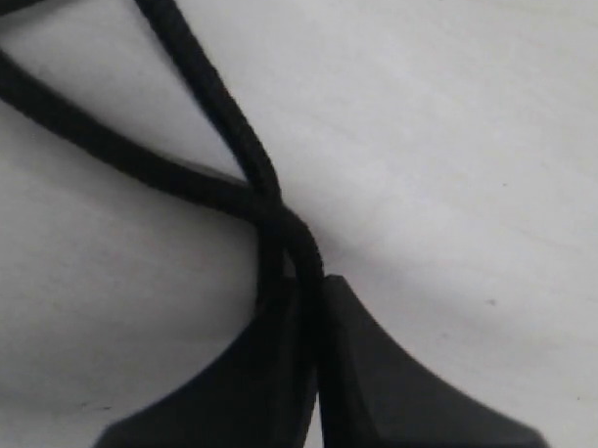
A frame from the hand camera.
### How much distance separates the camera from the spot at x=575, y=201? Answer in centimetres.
14.3 cm

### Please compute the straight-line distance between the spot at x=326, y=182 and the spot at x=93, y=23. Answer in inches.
2.4 in

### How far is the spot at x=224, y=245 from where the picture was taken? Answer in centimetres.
11.7 cm

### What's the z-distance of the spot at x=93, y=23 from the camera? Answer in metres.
0.095 m

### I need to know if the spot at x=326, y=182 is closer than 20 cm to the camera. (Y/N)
Y

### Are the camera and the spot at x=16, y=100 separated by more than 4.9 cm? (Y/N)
Y

